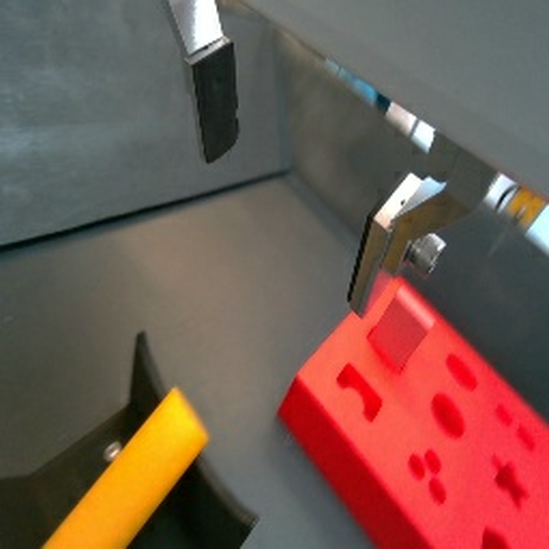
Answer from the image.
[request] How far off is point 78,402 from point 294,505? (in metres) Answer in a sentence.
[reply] I'd say 0.19 metres.
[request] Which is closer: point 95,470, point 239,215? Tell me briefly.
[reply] Point 95,470, by the look of it.
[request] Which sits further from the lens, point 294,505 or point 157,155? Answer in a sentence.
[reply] It would be point 157,155.
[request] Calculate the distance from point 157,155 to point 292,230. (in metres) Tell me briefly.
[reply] Roughly 0.21 metres.
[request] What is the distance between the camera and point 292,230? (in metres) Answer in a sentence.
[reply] I'd say 0.52 metres.
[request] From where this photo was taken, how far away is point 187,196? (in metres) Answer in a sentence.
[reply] I'd estimate 0.45 metres.
